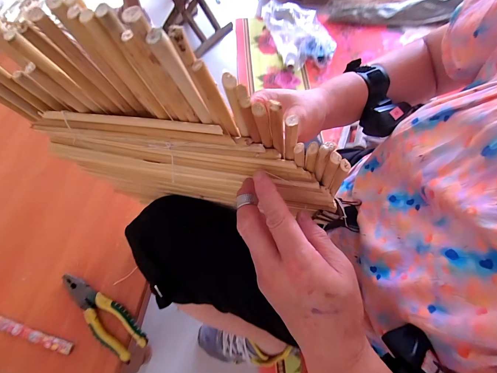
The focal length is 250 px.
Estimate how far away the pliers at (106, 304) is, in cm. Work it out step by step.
Opposite edges: (62, 277), (131, 354)
Actual span parallel to the image plane ≈ 17.6 cm
Span in pixels = √((131 − 62)² + (354 − 277)²) = 103 px
Distance from the camera = focal length × actual span / span in pixels = 250 × 17.6 / 103 = 42.7 cm
